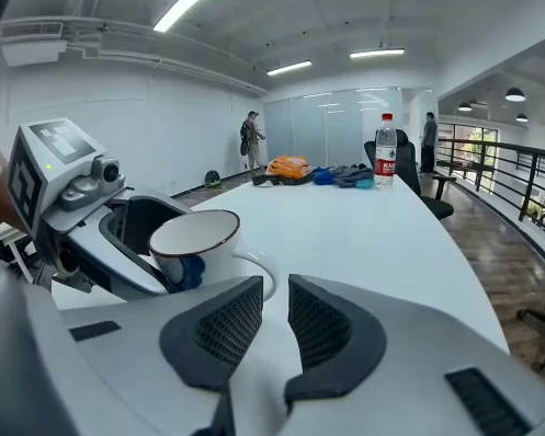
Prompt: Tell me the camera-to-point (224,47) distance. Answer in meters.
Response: 2.79 m

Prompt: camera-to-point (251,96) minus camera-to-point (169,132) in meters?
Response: 1.72 m

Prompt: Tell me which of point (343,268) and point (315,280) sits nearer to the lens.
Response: point (315,280)

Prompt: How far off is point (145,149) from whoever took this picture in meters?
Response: 2.61 m

